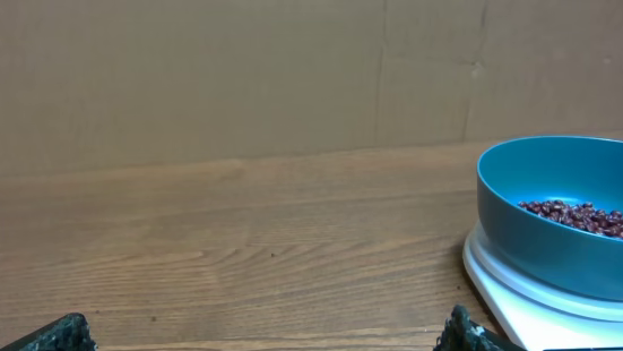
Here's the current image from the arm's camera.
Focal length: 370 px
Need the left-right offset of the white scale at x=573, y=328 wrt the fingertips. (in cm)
right 21.0

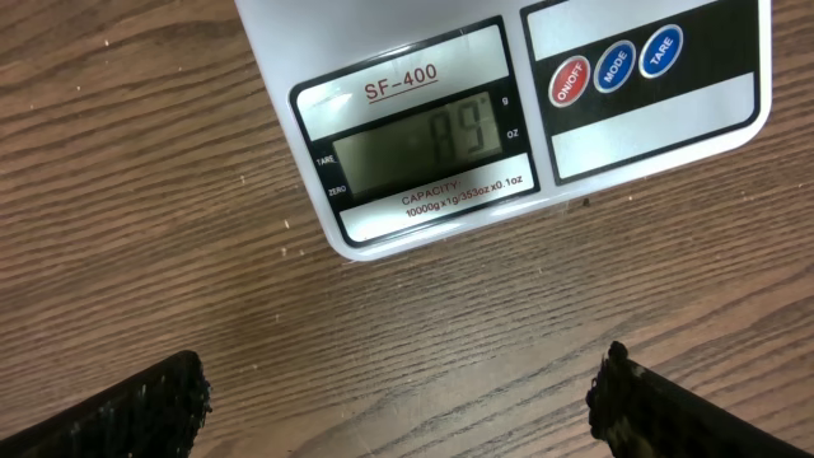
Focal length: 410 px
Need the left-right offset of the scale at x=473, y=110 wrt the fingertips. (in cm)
right 2.1

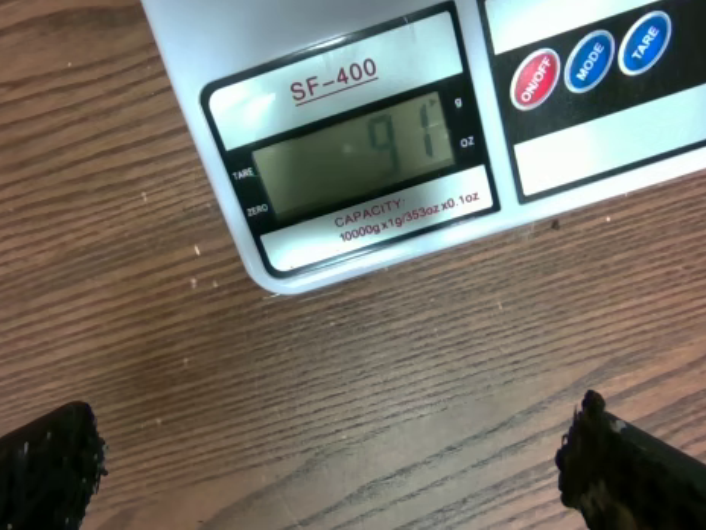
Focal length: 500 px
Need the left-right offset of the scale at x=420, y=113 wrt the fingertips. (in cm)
right 2.1

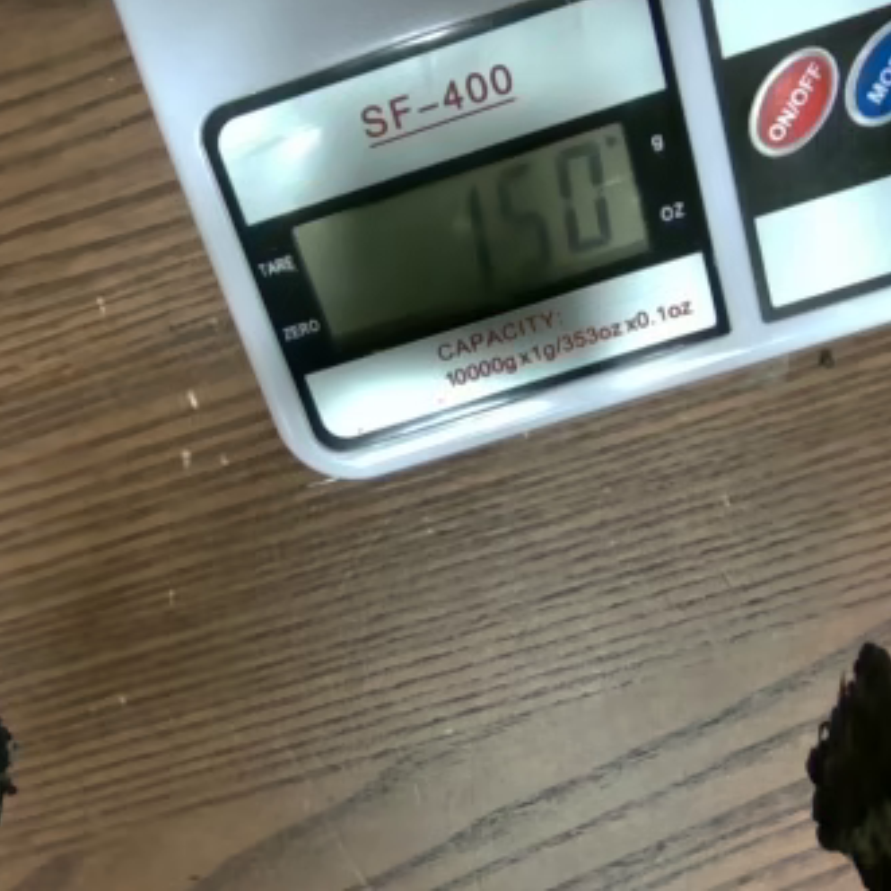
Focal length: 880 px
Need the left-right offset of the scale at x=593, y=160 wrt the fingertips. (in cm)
right 2.5

